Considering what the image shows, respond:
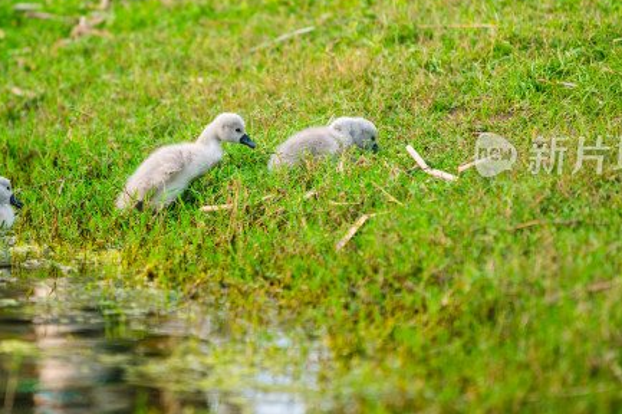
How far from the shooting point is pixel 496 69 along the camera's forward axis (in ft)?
52.0

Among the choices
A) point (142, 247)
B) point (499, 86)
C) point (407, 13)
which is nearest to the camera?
point (142, 247)

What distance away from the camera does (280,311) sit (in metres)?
10.9

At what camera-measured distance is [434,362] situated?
9144mm

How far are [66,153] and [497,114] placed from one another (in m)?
2.62

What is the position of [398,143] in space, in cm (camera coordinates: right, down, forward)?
(48, -35, 1428)

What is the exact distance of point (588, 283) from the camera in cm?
1000

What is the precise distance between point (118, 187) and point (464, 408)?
241 inches

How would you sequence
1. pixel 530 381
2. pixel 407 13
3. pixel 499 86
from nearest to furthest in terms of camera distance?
pixel 530 381 < pixel 499 86 < pixel 407 13

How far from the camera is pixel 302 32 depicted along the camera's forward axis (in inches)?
735

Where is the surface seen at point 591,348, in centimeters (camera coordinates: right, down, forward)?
(95, 48, 886)

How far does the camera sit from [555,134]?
1355 centimetres

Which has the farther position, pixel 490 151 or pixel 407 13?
pixel 407 13

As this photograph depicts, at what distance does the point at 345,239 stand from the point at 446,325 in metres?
1.87

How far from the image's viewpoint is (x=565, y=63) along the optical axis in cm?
1563

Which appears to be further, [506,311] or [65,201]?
[65,201]

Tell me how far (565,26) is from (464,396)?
28.9 ft

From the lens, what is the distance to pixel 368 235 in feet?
38.6

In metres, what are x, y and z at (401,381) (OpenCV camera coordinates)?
(0.31, 0.60, 8.92)

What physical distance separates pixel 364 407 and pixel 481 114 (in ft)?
20.9

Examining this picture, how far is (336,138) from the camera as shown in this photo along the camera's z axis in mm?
13900

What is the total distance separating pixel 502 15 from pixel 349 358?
863cm
